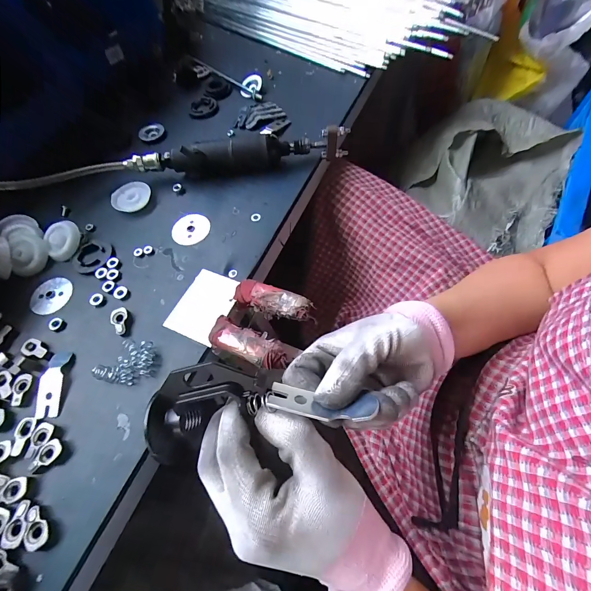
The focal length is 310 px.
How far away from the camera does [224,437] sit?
173 mm

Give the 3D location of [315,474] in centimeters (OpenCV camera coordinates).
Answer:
(1.1, 9.9, 17.1)

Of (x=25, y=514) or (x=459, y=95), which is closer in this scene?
(x=25, y=514)

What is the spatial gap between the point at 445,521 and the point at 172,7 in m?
0.896

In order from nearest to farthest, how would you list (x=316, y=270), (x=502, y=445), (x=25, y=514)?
(x=502, y=445)
(x=25, y=514)
(x=316, y=270)

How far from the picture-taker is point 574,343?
0.182 m

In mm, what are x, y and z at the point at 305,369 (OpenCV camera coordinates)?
(7, 50, 207)

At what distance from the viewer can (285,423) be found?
0.176 m

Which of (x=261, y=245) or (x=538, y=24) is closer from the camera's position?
(x=261, y=245)

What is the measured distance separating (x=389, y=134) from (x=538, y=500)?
67.8cm

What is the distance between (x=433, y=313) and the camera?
0.230 m

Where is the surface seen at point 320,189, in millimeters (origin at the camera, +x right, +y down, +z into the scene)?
(37, -158, 460)

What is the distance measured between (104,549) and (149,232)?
315 mm

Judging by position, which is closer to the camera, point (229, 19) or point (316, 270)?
point (316, 270)

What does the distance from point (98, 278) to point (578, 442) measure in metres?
0.434

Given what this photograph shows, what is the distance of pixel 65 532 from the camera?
0.235 meters

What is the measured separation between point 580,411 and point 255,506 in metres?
0.192

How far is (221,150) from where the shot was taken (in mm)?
389

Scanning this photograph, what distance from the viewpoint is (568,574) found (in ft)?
0.490

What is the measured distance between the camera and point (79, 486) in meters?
0.252

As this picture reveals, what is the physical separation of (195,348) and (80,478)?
5.34 inches

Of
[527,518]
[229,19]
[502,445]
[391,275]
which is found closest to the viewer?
[527,518]

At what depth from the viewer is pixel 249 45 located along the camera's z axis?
633 millimetres
